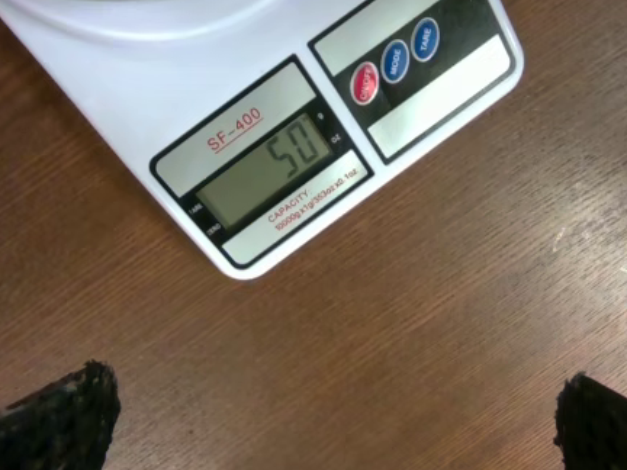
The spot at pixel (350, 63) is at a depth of 17.7 cm.
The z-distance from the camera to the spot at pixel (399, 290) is 22.0 cm.
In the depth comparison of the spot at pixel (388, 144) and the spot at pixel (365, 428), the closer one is the spot at pixel (388, 144).
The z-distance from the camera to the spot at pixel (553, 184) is 21.5 cm.
